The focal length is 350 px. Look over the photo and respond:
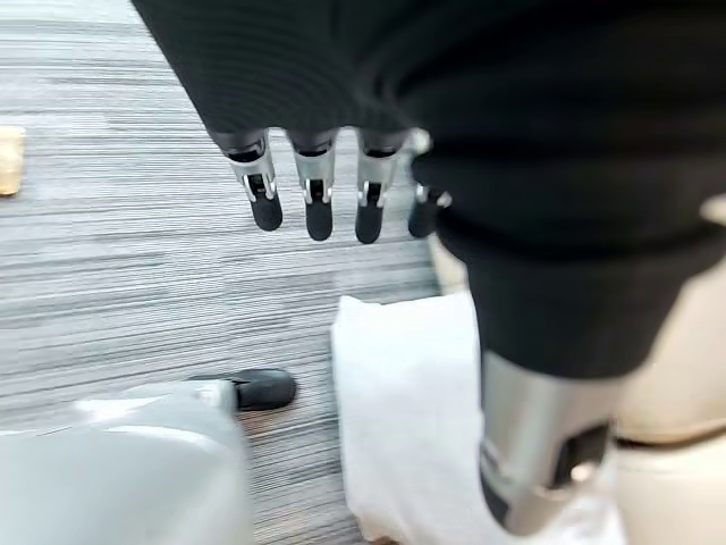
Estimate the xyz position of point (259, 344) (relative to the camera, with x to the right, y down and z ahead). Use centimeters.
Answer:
(-20.6, 9.6, 65.2)

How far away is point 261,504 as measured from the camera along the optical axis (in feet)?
2.02

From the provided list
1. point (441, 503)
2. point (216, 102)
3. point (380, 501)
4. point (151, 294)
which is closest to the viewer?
point (216, 102)

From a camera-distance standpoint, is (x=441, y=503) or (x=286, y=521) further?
(x=286, y=521)

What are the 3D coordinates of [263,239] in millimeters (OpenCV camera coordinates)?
(-206, -103, 681)

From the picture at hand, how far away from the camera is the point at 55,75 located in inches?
23.90

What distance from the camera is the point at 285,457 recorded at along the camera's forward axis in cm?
64.1

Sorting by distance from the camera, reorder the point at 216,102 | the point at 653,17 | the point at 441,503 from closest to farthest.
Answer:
1. the point at 653,17
2. the point at 216,102
3. the point at 441,503

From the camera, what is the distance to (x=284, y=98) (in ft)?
0.25

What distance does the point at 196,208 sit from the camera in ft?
2.13

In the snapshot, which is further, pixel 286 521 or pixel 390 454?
pixel 286 521

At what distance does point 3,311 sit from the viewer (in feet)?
1.76

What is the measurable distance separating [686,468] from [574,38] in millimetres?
605

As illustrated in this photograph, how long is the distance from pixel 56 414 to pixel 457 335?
0.61 meters

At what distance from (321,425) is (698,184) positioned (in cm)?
69.3

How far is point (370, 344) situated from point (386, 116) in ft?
1.66

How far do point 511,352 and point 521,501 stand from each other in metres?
0.06

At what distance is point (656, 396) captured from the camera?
0.44 metres

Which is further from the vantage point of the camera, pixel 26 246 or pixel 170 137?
pixel 170 137

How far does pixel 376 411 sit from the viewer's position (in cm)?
52.4

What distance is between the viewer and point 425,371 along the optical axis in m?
0.46

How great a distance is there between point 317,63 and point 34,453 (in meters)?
0.24

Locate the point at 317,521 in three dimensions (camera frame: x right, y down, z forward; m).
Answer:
(-0.098, 0.415, 0.643)
